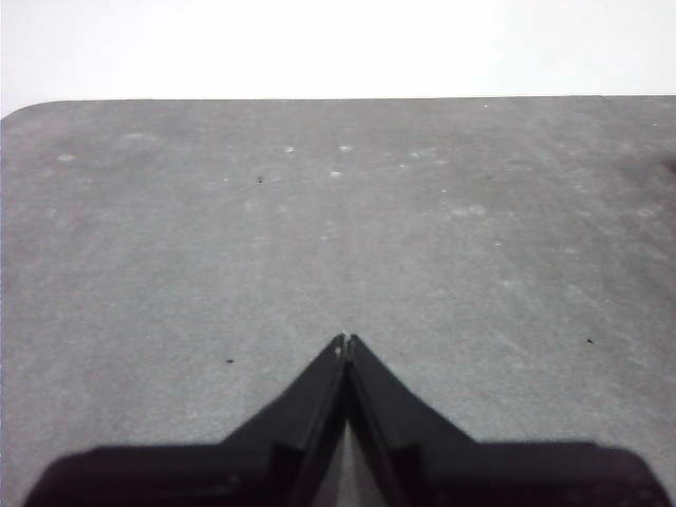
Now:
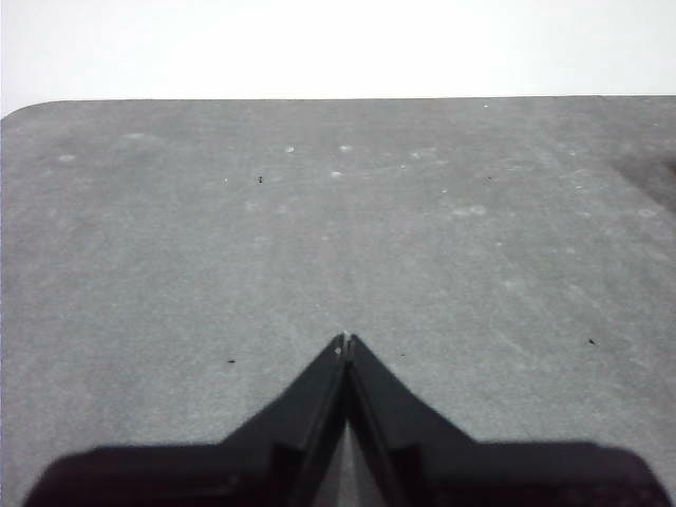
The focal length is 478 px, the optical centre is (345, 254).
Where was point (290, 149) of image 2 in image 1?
[290, 149]
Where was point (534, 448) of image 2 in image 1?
on the gripper
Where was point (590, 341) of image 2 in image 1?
[589, 341]
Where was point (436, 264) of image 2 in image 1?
[435, 264]
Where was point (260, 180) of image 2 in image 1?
[260, 179]
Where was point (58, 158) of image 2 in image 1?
[58, 159]
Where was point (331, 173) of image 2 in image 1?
[330, 173]
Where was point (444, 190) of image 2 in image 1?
[443, 190]
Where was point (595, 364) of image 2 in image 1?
[593, 364]
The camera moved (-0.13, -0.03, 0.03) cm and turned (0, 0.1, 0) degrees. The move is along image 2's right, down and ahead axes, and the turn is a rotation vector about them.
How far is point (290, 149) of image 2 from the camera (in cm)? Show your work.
In image 1: (290, 149)
Lens distortion: small
Without the rotation = (290, 149) rotated by (0, -0.1, 0) degrees = (289, 149)
Parallax in x = 289 − 290 = -1 px, too small to triangulate
Depth by eye ≈ 54.3 cm
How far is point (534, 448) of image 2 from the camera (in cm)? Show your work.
In image 1: it moves with the camera, so can't triangulate
Depth by eye ≈ 5.7 cm
